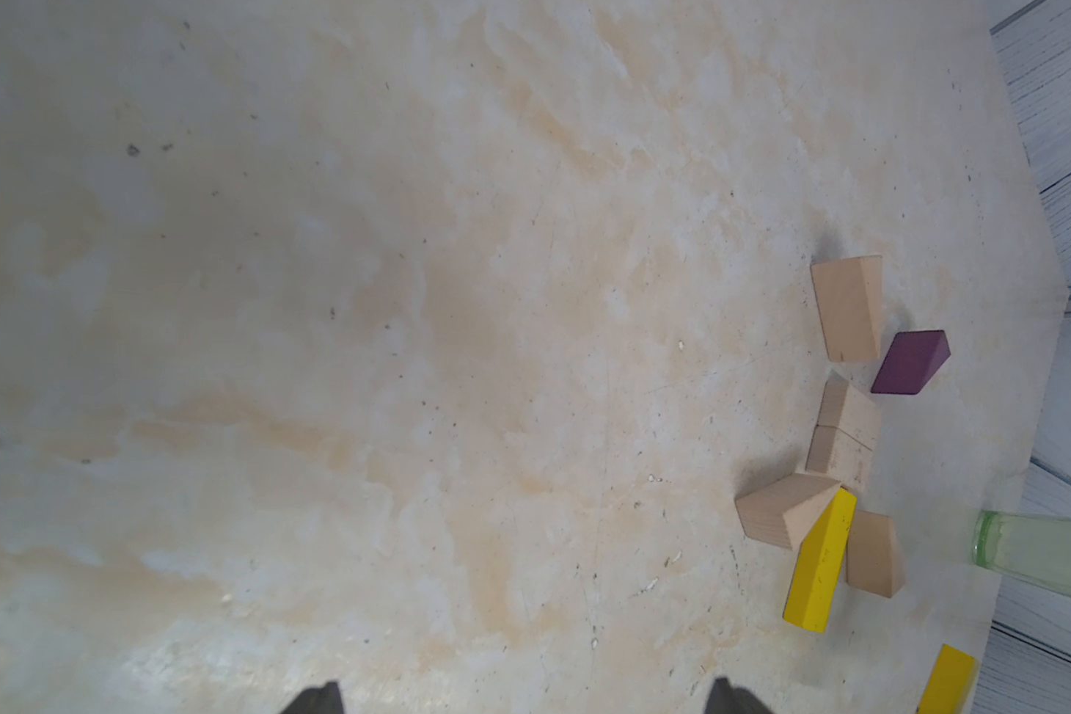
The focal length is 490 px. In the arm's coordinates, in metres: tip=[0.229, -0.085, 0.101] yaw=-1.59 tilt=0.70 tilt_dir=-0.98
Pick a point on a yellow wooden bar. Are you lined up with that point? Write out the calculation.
Yellow wooden bar: pixel (824, 546)
Where the gripper would land if lowered vertically: (358, 554)
Gap right in the image ≈ 0.288 m
Gap up in the image ≈ -0.047 m
Image right, in the arm's axes = (cos(yaw), sin(yaw)) = (cos(-1.59), sin(-1.59)) = (-0.019, -1.000)
Image up, in the arm's axes = (-sin(yaw), cos(yaw)) = (1.000, -0.019)
Move = gap right × image right + gap up × image up = 0.288 × (-0.019, -1.000) + (-0.047) × (1.000, -0.019) = (-0.052, -0.287) m
Goal = tip + move = (0.229, -0.085) + (-0.052, -0.287) = (0.177, -0.372) m
Distance to move = √((-0.052)² + (-0.287)²) = 0.292 m
Lined up (within 0.02 m)? 0.292 ≥ 0.02, so no
